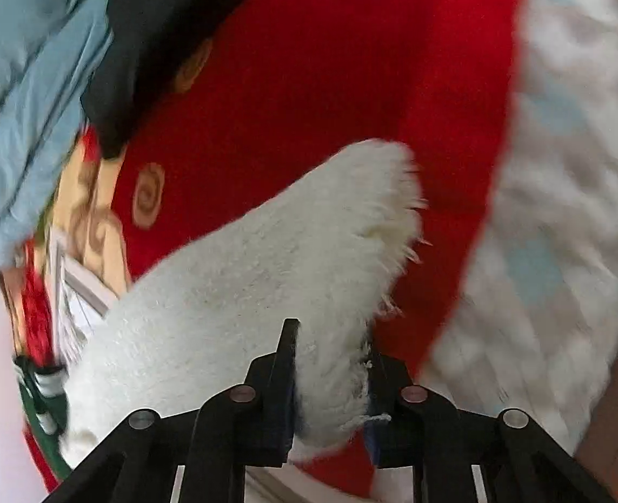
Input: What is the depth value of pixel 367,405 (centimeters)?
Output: 7.5 cm
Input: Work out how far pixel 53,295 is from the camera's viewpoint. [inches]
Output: 13.6 in
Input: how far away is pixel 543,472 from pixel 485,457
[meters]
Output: 0.014 m
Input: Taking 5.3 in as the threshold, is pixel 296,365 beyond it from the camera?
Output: no
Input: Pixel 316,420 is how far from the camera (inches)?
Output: 3.0 in
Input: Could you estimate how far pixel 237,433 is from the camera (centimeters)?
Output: 6.3 cm
